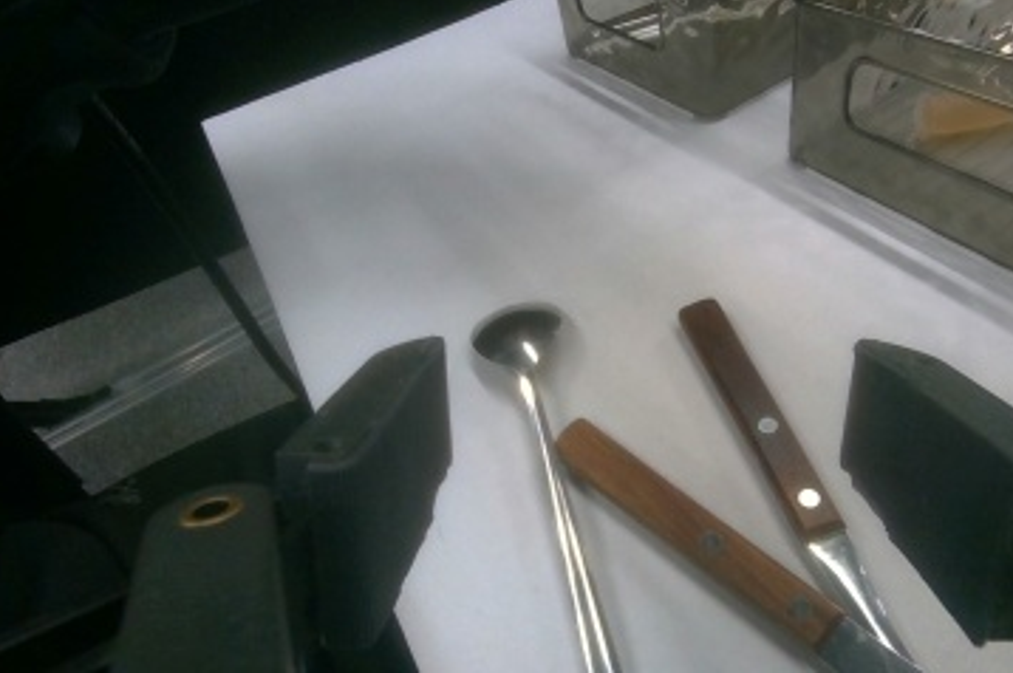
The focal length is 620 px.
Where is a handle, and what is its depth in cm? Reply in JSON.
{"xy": [660, 507], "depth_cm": 18.2}
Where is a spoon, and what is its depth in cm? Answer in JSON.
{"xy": [513, 335], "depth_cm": 24.6}
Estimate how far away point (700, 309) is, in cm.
23.2
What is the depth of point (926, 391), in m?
0.082
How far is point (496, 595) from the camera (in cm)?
18.3
